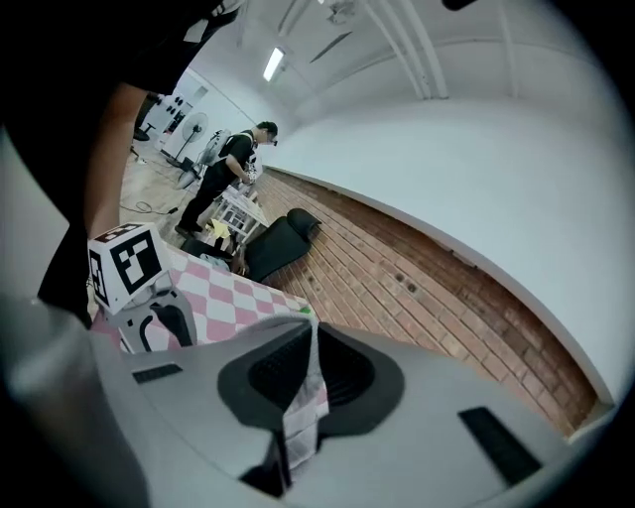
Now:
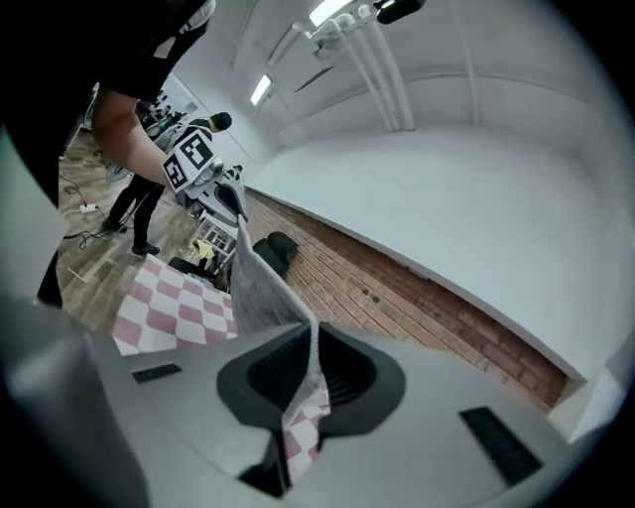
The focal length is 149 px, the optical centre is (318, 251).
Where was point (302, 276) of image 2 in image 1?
[325, 257]
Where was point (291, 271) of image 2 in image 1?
[312, 251]
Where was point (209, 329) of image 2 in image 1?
[213, 320]
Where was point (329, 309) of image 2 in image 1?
[356, 295]
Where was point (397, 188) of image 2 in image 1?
[437, 157]
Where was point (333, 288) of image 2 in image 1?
[361, 271]
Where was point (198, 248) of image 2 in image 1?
[214, 228]
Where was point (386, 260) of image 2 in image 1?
[425, 241]
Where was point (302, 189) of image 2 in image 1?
[324, 161]
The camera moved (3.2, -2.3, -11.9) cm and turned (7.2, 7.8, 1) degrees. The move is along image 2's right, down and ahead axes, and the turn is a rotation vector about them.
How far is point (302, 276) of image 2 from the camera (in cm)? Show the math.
Same point in image 1: (325, 257)
Lens distortion: small
Corrected for the turn = (325, 257) rotated by (-7.2, -7.8, -1) degrees = (305, 276)
Parallax in x = 305 - 302 = 3 px, too small to triangulate
Depth by eye ≈ 106.9 cm
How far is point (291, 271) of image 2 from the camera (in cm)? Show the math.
Same point in image 1: (312, 251)
Lens distortion: small
Corrected for the turn = (312, 251) rotated by (-7.2, -7.8, -1) degrees = (291, 270)
Parallax in y = 270 - 271 = -1 px, too small to triangulate
Depth by eye ≈ 115.7 cm
